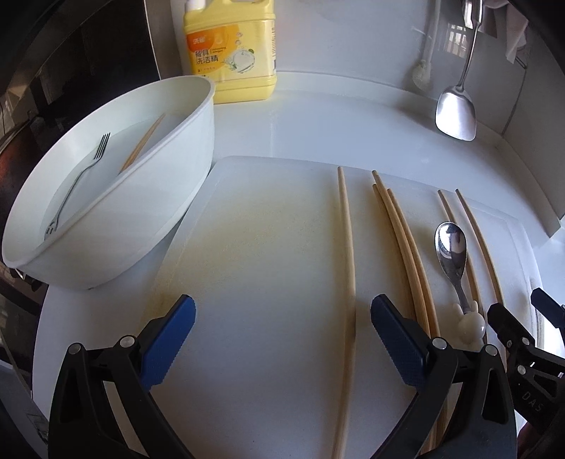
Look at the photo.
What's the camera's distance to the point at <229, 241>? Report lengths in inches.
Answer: 5.6 inches
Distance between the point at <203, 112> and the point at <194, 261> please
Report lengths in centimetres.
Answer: 10.3 centimetres
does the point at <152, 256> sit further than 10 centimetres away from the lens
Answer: Yes
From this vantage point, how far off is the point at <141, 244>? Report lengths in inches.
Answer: 5.0 inches
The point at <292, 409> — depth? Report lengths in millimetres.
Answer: 85 millimetres
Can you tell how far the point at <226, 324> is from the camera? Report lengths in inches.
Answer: 4.4 inches
